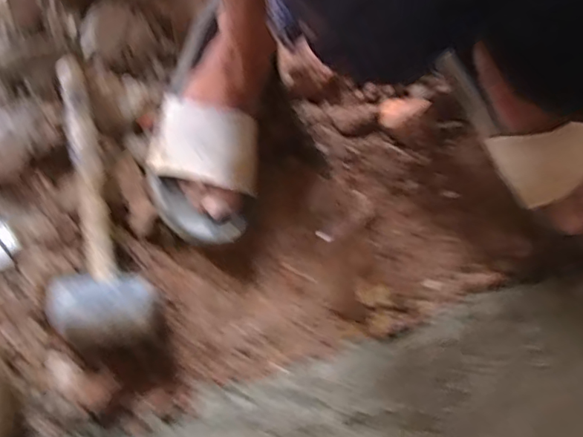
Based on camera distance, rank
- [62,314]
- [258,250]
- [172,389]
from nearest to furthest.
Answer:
1. [62,314]
2. [172,389]
3. [258,250]

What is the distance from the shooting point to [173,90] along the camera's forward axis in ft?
1.717

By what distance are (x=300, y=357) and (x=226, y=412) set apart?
0.093 meters

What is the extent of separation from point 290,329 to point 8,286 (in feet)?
0.986

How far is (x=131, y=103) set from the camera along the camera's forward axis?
22.61 inches

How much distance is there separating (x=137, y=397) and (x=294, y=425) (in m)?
0.156

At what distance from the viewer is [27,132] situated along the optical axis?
1.731 ft

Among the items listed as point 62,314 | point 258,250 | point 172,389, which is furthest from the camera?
point 258,250

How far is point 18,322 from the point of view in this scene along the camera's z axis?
49.6 cm

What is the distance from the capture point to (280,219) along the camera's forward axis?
0.564 metres

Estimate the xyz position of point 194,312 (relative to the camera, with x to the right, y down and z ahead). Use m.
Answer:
(-0.103, 0.099, 0.528)

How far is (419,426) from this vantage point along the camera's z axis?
19.65 inches

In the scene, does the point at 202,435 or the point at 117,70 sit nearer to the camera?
the point at 202,435

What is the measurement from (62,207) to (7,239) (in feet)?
0.217

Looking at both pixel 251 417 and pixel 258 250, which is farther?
pixel 258 250

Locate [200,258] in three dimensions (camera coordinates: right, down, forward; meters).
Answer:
(-0.100, 0.043, 0.545)

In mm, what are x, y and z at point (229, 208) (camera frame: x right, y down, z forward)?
(-64, -10, 515)

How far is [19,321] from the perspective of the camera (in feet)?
1.628

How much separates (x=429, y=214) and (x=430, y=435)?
221 millimetres

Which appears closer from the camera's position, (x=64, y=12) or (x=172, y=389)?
(x=172, y=389)

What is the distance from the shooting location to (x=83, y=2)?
587 millimetres

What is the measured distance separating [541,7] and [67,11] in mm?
491

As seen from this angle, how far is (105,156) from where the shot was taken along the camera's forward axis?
21.66 inches
